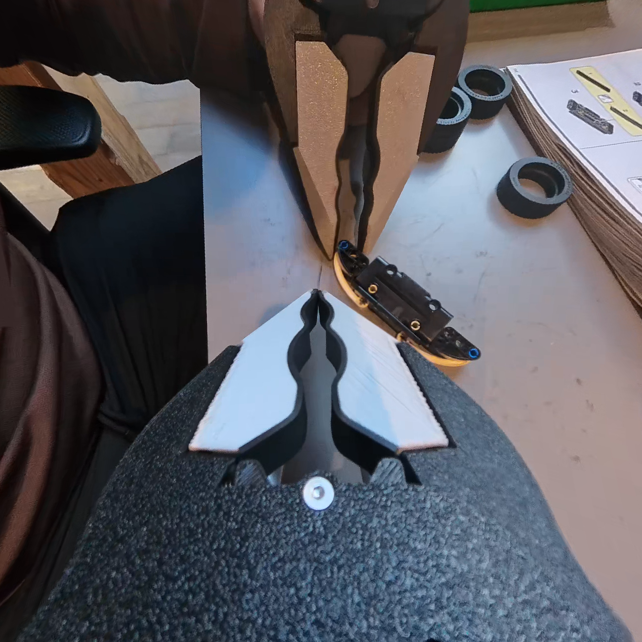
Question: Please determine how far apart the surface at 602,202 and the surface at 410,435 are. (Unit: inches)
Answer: 8.6 in

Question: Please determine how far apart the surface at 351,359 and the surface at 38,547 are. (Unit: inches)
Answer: 10.3 in

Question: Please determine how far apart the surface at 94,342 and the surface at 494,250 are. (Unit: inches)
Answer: 12.9 in

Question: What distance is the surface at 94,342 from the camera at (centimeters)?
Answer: 23.5 cm

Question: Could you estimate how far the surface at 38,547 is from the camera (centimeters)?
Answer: 18.3 cm

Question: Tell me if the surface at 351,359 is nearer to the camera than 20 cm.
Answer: yep

